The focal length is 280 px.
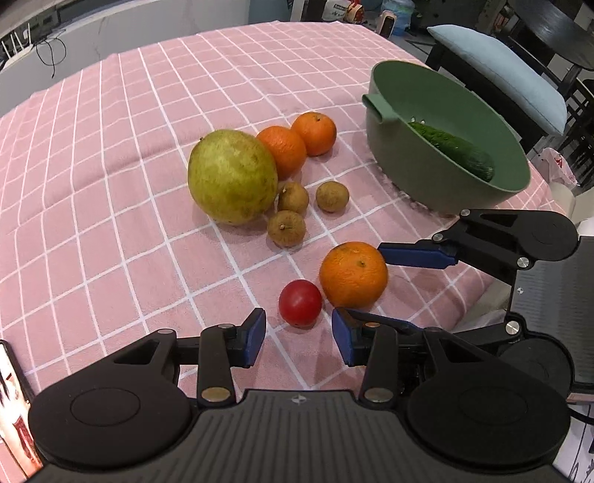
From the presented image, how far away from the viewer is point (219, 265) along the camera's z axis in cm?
19.5

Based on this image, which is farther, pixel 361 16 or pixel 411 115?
pixel 361 16

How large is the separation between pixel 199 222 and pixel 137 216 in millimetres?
56

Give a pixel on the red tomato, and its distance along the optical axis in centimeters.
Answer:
[300,303], 17.1 centimeters

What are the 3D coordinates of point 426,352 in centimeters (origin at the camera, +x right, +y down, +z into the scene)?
(4.4, 3.6, 8.3)

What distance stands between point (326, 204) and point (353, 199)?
36mm

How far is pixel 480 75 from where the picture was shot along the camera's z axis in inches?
19.64

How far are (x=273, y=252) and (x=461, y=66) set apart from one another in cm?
74.9

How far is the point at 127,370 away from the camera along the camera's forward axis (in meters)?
0.06

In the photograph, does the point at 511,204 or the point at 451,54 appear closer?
the point at 511,204

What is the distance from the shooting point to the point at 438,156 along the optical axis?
17.8 cm

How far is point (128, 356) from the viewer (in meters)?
0.07

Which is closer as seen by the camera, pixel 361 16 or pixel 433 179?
pixel 433 179

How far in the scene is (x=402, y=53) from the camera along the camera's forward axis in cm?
47.5

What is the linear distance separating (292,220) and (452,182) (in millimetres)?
130

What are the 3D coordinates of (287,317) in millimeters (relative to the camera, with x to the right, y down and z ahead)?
(-8, 44, 173)

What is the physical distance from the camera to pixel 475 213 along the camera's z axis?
0.507 ft

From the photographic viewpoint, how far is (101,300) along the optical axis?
0.541 ft
